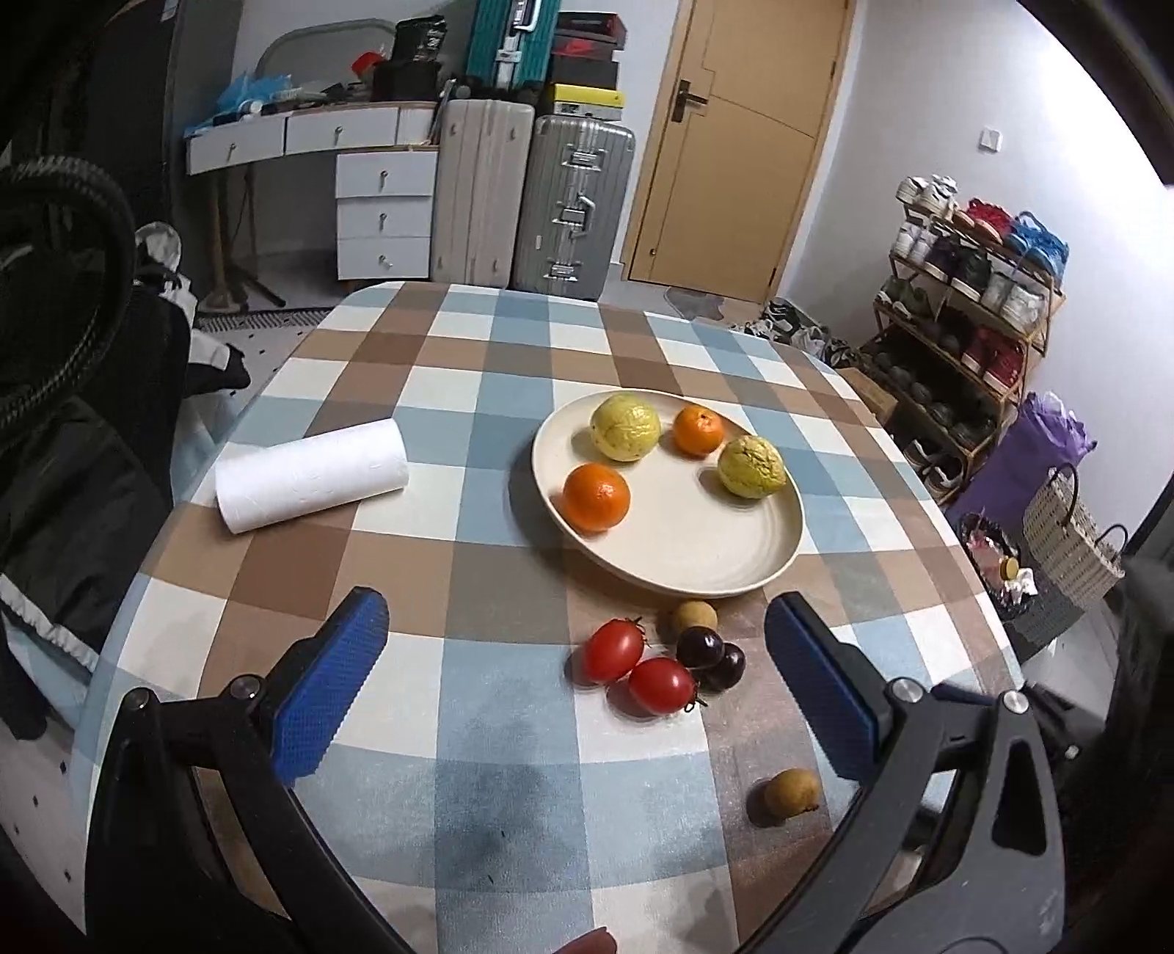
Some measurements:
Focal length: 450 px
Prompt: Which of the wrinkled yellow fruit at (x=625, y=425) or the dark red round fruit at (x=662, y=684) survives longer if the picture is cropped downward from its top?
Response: The dark red round fruit

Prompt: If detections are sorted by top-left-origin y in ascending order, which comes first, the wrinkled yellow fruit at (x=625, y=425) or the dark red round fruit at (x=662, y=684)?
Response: The wrinkled yellow fruit

